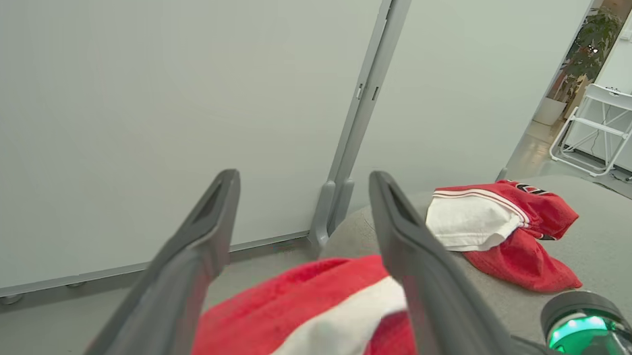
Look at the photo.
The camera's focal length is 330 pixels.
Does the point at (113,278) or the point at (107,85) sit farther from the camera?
The point at (113,278).

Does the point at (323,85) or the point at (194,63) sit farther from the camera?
The point at (323,85).

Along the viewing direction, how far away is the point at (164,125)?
0.54 m.

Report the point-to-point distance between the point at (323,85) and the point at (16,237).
0.62 m.

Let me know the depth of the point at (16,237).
0.49 m.

